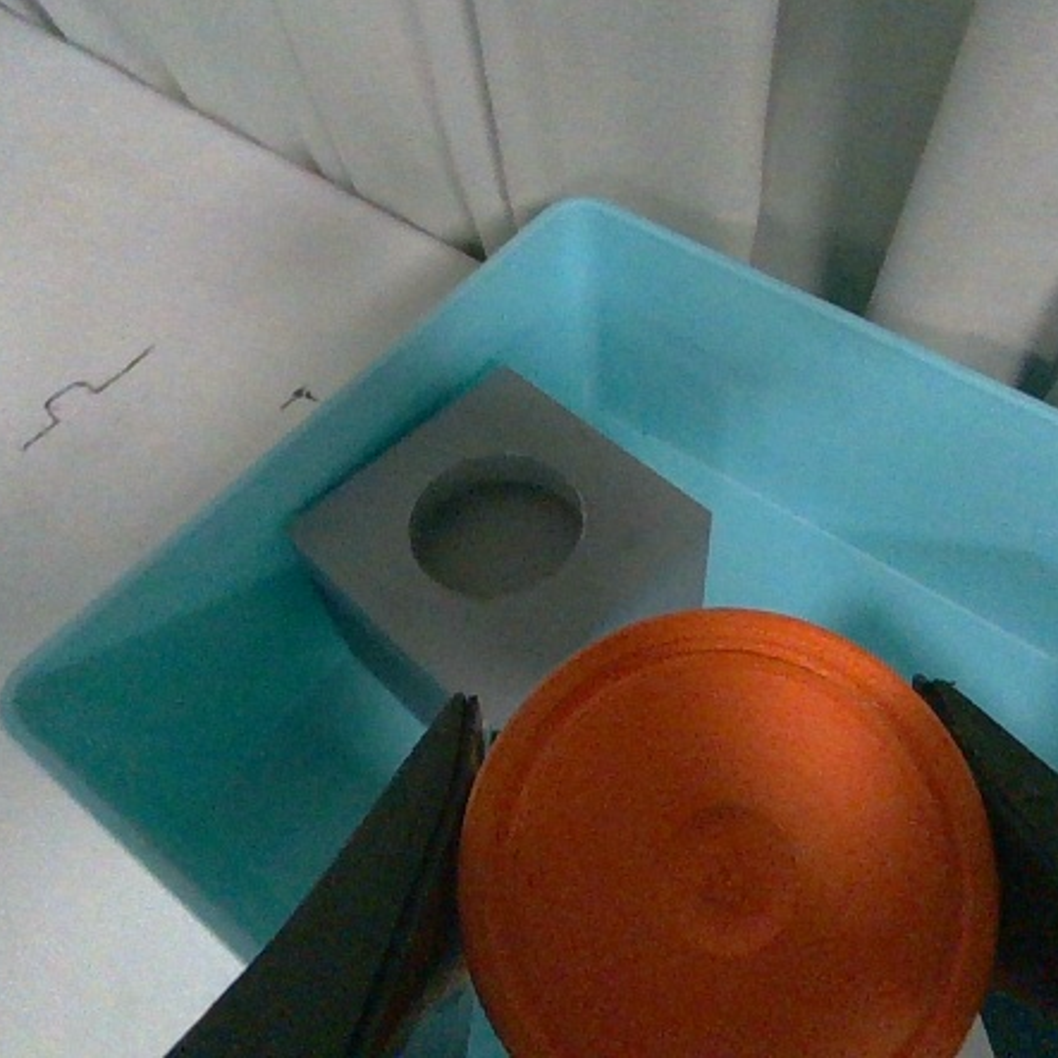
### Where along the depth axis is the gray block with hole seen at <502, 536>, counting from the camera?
0.283 m

